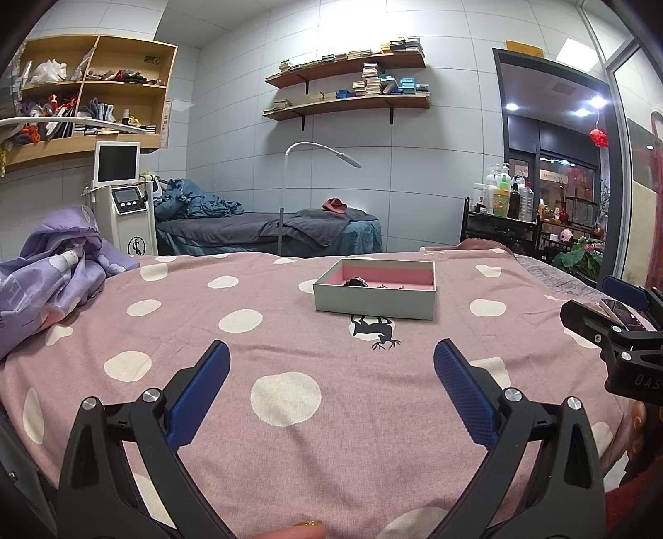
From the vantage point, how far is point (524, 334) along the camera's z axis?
27.4 cm

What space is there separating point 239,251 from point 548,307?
128.7cm

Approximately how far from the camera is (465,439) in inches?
5.99

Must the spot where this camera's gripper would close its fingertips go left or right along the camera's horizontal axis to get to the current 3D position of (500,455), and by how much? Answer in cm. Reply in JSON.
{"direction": "right", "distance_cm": 4.3}

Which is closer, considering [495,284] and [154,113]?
[495,284]

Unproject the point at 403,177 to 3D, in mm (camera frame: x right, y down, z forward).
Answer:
(469, -578, 1520)

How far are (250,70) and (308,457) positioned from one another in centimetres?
273.4

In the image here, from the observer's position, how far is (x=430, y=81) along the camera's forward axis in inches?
48.93

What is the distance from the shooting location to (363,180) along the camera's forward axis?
5.413 feet

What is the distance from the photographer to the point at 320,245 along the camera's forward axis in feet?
3.625

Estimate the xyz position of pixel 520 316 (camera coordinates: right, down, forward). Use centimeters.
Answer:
(30.8, 7.9, 32.4)

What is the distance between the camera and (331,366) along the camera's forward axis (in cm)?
27.4

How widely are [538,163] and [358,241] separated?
14.299 feet

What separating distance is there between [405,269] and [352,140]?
1411mm

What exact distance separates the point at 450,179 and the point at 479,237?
60.0 cm

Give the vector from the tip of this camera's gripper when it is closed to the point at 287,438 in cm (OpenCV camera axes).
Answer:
(-3.6, 10.8, 4.5)

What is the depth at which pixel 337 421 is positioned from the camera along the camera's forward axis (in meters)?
0.193

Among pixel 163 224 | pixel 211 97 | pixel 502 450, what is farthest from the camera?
pixel 211 97

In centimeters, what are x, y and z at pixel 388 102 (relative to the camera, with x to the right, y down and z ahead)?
(36.6, -104.0, 133.4)

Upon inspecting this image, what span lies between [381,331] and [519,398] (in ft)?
0.987

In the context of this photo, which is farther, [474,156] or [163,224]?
[163,224]

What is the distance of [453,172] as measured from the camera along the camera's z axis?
53.82 inches

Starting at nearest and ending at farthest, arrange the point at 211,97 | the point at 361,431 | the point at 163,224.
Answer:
the point at 361,431 < the point at 163,224 < the point at 211,97

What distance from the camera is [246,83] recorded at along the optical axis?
1.873 m

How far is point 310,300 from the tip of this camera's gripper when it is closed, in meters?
0.331

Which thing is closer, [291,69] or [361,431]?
[361,431]

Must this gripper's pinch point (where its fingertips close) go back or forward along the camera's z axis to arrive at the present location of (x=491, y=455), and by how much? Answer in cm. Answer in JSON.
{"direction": "back", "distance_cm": 8.9}
